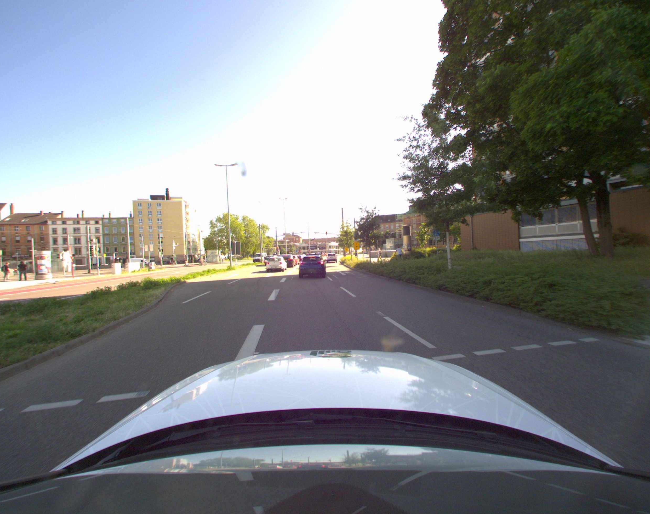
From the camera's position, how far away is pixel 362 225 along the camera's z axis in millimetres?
19939

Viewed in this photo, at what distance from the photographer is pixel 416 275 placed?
11.2 meters

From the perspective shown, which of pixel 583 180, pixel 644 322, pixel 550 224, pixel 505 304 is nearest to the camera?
pixel 644 322

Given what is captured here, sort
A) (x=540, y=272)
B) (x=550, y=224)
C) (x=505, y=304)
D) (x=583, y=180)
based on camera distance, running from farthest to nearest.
(x=550, y=224) > (x=583, y=180) > (x=505, y=304) > (x=540, y=272)

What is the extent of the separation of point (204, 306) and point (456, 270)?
8702 mm

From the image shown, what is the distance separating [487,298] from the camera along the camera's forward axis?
7190 millimetres

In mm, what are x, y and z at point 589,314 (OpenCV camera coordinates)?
(4791, 1031, 4562)

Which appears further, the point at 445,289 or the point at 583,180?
the point at 583,180

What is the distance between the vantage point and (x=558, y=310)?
16.7 feet

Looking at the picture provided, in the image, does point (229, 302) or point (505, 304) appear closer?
point (505, 304)

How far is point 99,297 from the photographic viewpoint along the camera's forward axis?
10.5m

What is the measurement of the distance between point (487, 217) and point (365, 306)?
2664cm

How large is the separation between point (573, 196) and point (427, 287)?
855cm

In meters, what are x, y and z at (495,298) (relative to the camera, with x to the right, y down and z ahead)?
(4.45, 1.07, 6.58)

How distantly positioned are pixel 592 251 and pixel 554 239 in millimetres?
11389

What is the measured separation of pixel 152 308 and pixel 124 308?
0.73m

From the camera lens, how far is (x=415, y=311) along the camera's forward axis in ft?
21.6

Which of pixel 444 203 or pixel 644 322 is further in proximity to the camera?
pixel 444 203

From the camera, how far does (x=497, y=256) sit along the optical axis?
1887 cm

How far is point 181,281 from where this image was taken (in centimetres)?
1530

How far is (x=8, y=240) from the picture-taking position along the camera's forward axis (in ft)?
263

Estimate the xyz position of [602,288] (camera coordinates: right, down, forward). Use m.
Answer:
(5.19, 0.58, 4.70)

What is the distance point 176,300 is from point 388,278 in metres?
10.3
